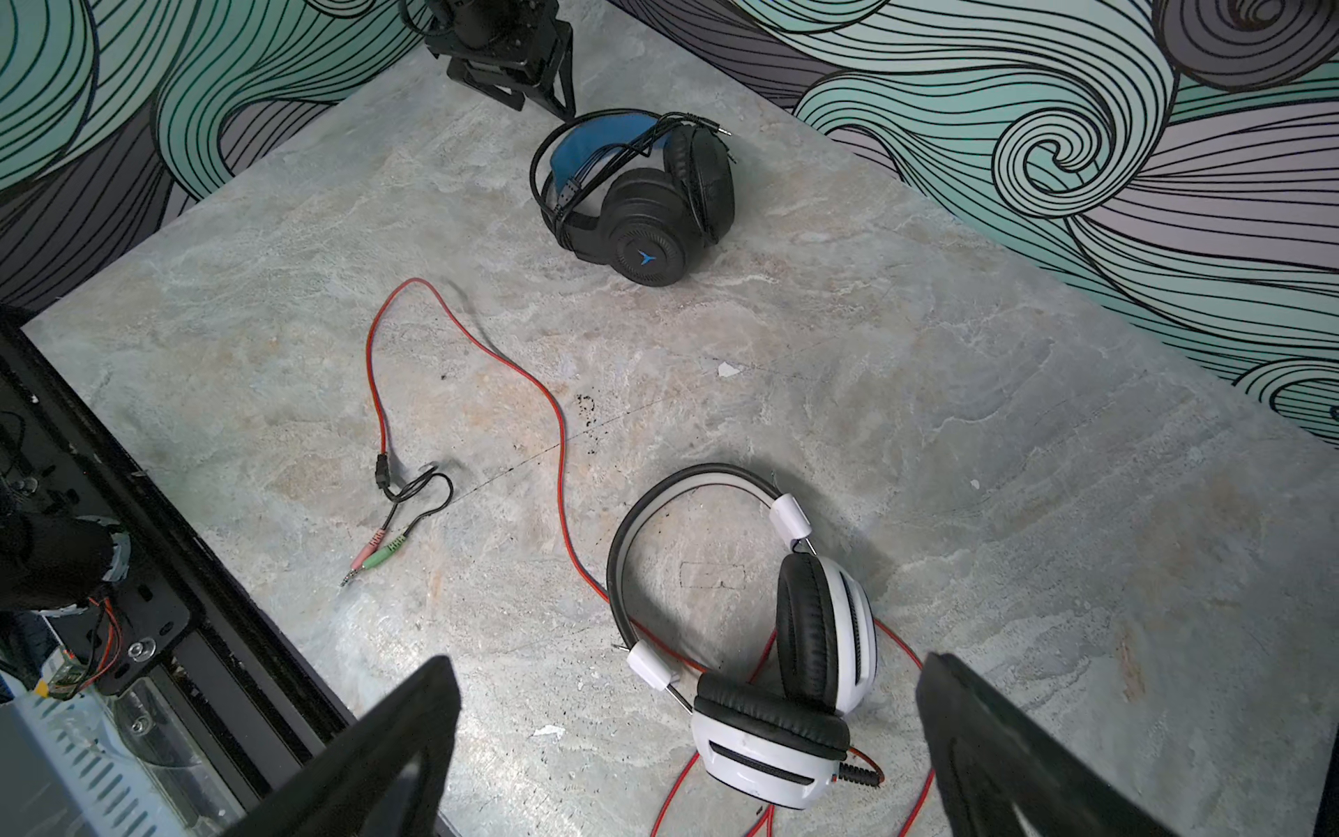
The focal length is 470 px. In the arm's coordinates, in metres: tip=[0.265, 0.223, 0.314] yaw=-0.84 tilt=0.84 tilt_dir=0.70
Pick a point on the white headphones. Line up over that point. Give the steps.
White headphones: pixel (774, 742)
Going straight down, the gripper lands at: (669, 626)
Offset right in the image ≈ 0.060 m
Offset up in the image ≈ -0.056 m
Image right, in the arm's axes = (cos(yaw), sin(yaw)) = (cos(-0.84), sin(-0.84)) = (0.667, -0.745)
Image up, in the arm's axes = (-sin(yaw), cos(yaw)) = (0.745, 0.667)
Move = offset right × image right + offset up × image up = 0.060 × (0.667, -0.745) + (-0.056) × (0.745, 0.667) = (-0.002, -0.082) m
New position = tip + move = (0.265, 0.223) + (-0.002, -0.082) = (0.263, 0.141) m
Length of the move = √((-0.002)² + (-0.082)²) = 0.082 m
Already lined up (within 0.02 m)? 0.082 ≥ 0.02, so no
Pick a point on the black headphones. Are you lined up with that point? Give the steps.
Black headphones: pixel (667, 213)
Going straight down, the gripper lands at: (669, 626)
Offset right in the image ≈ -0.004 m
Offset up in the image ≈ 0.311 m
Image right, in the arm's axes = (cos(yaw), sin(yaw)) = (cos(-0.84), sin(-0.84)) = (0.667, -0.745)
Image up, in the arm's axes = (-sin(yaw), cos(yaw)) = (0.745, 0.667)
Move = offset right × image right + offset up × image up = -0.004 × (0.667, -0.745) + 0.311 × (0.745, 0.667) = (0.229, 0.210) m
New position = tip + move = (0.265, 0.223) + (0.229, 0.210) = (0.494, 0.433) m
Length of the move = √(0.229² + 0.210²) = 0.311 m
Lined up (within 0.02 m)? 0.311 ≥ 0.02, so no
